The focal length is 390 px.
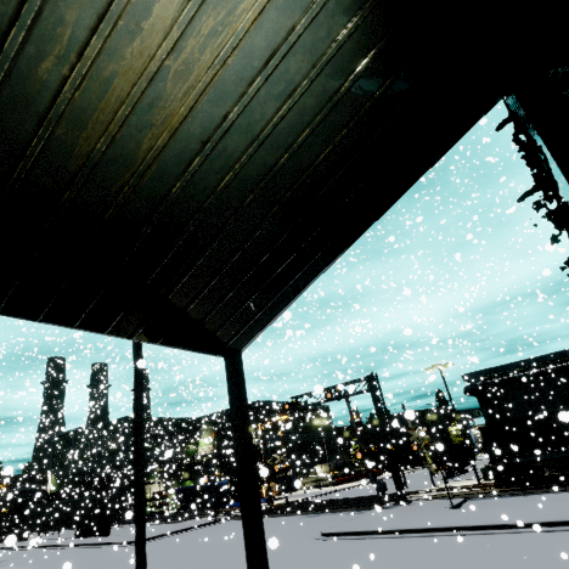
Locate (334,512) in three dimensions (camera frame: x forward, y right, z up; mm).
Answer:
(29783, 3637, -17524)

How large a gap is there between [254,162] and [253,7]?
61.3 inches

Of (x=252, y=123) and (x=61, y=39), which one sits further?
(x=252, y=123)

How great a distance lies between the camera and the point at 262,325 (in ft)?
24.2

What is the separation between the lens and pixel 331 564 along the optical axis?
14.3 meters

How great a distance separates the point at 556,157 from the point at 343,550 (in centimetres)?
1721

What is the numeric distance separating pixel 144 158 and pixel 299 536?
23094 mm

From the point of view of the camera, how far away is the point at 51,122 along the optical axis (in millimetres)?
3379

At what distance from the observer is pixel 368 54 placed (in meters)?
4.56

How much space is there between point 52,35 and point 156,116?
104 cm

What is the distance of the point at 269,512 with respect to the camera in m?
33.7

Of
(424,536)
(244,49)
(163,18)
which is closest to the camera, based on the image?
(163,18)

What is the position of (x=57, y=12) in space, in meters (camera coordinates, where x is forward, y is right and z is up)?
(2.92, -1.77, 2.10)

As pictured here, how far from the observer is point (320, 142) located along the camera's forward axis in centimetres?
508

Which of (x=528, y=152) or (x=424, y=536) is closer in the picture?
(x=528, y=152)

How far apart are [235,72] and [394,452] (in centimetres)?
2847

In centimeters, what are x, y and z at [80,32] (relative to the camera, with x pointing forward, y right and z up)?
(307, -167, 204)

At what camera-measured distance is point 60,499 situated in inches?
2271

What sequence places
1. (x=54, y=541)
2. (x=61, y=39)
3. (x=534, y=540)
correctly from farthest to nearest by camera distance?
(x=54, y=541) → (x=534, y=540) → (x=61, y=39)

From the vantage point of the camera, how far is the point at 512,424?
2989cm

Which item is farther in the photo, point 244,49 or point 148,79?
point 244,49

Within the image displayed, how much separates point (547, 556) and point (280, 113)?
14844 mm

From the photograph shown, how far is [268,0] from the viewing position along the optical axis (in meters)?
3.65
